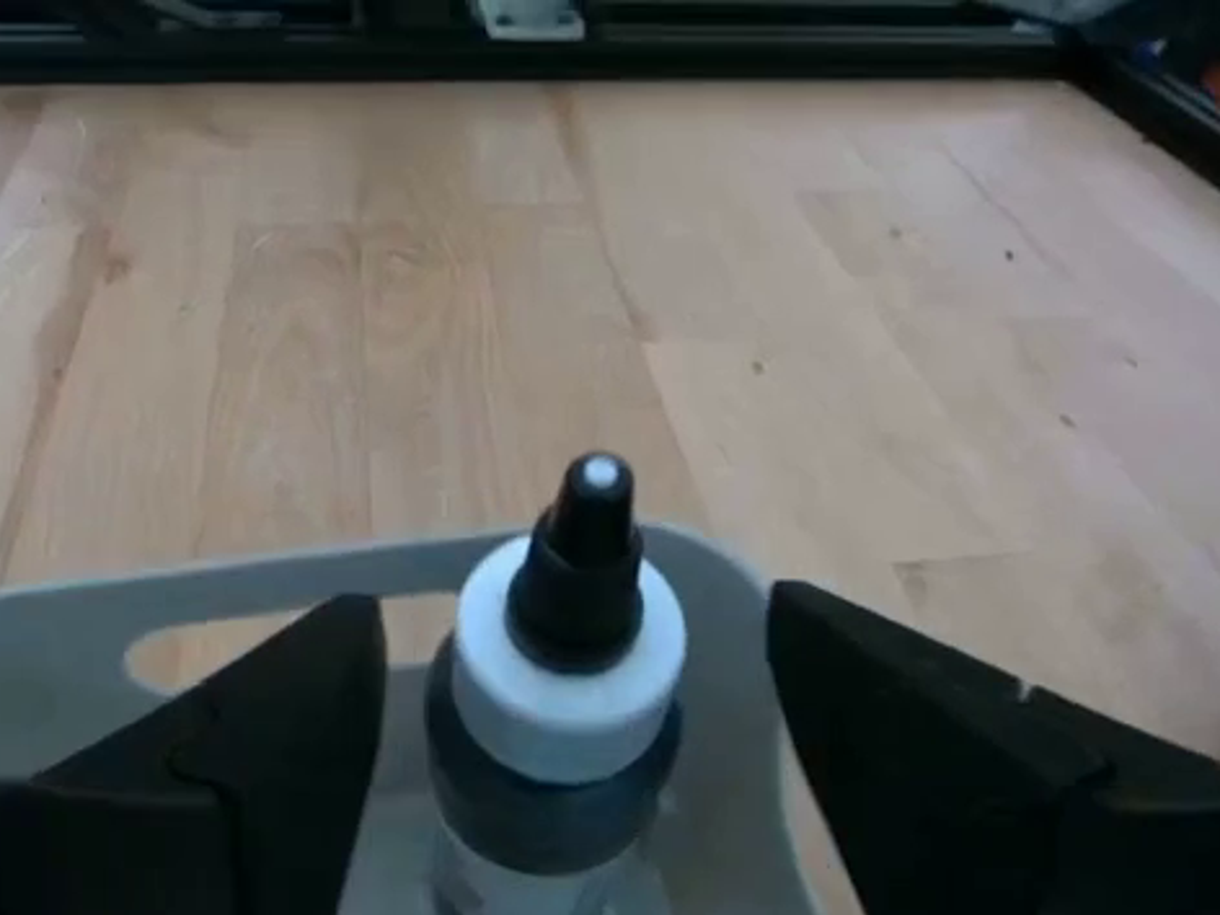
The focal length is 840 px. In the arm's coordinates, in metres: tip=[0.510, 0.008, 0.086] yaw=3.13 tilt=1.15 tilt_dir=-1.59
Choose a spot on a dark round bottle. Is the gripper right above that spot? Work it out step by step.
Dark round bottle: pixel (549, 696)
Spot straight below the gripper: (582, 614)
Offset right in the image ≈ -0.006 m
Offset up in the image ≈ -0.016 m
Image right, in the arm's axes = (cos(yaw), sin(yaw)) = (cos(3.13), sin(3.13)) = (-1.000, 0.012)
Image up, in the arm's axes = (-sin(yaw), cos(yaw)) = (-0.012, -1.000)
Move = offset right × image right + offset up × image up = -0.006 × (-1.000, 0.012) + (-0.016) × (-0.012, -1.000) = (0.006, 0.016) m
New position = tip + move = (0.510, 0.008) + (0.006, 0.016) = (0.516, 0.024) m
Distance to move = √(0.006² + 0.016²) = 0.017 m
Lined up (within 0.02 m)? 0.017 < 0.02, so yes
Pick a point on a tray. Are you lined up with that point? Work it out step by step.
Tray: pixel (9, 678)
Spot straight below the gripper: (582, 614)
Offset right in the image ≈ -0.083 m
Offset up in the image ≈ 0.002 m
Image right, in the arm's axes = (cos(yaw), sin(yaw)) = (cos(3.13), sin(3.13)) = (-1.000, 0.012)
Image up, in the arm's axes = (-sin(yaw), cos(yaw)) = (-0.012, -1.000)
Move = offset right × image right + offset up × image up = -0.083 × (-1.000, 0.012) + 0.002 × (-0.012, -1.000) = (0.083, -0.003) m
New position = tip + move = (0.510, 0.008) + (0.083, -0.003) = (0.593, 0.005) m
Distance to move = √(0.083² + (-0.003)²) = 0.083 m
Lined up (within 0.02 m)? 0.083 ≥ 0.02, so no
